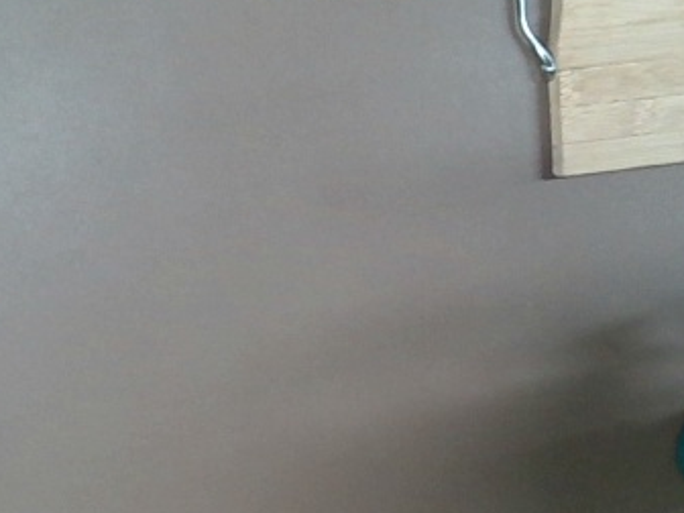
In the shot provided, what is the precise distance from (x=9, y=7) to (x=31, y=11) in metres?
0.01

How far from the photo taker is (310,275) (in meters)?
0.52

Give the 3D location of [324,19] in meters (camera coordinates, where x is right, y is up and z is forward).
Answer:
(-0.012, 0.144, 0.500)

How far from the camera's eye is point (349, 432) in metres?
0.53

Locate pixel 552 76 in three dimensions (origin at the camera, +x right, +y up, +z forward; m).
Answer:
(0.129, 0.110, 0.511)

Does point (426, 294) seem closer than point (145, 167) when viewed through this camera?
No

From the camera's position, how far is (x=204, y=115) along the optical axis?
49.7 centimetres

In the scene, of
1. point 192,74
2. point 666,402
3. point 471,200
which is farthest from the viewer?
point 666,402

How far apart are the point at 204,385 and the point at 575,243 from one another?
0.26 metres

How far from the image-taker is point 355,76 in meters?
0.51

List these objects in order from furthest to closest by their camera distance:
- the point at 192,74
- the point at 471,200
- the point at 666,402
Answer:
1. the point at 666,402
2. the point at 471,200
3. the point at 192,74

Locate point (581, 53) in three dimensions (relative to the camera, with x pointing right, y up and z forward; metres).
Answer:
(0.145, 0.122, 0.506)

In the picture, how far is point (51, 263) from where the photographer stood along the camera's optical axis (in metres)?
0.49

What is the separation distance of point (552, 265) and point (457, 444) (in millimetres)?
138

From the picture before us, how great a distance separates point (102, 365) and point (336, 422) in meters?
0.16

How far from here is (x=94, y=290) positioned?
0.50m

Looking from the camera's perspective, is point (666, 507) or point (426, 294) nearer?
point (426, 294)

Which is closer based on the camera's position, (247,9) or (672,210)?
(247,9)

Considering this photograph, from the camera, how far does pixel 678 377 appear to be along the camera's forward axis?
56.1 centimetres

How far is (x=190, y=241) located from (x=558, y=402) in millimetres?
275

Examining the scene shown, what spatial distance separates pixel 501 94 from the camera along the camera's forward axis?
0.52m

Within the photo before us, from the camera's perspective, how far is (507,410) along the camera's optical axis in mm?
547

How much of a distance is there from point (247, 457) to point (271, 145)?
0.21 m
